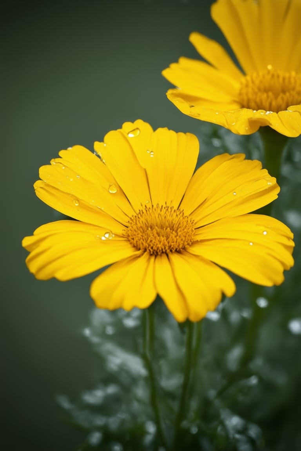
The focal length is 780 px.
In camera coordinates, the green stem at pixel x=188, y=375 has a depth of 6.7 inches.
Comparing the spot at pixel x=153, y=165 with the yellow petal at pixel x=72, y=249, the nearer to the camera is the yellow petal at pixel x=72, y=249.
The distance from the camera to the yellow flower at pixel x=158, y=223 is 6.5 inches.
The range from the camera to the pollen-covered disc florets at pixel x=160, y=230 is 6.5 inches.
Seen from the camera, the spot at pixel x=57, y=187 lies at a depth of 6.3 inches.
